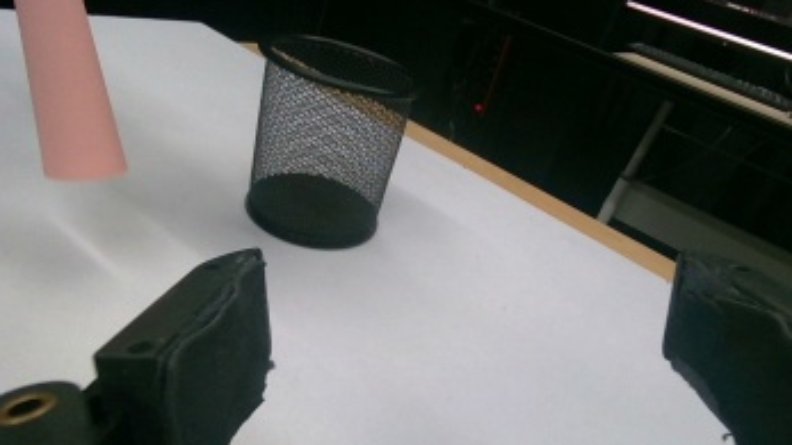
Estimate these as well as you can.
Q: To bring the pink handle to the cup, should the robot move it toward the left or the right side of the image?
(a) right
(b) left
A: a
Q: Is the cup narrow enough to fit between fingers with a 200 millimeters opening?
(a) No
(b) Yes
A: b
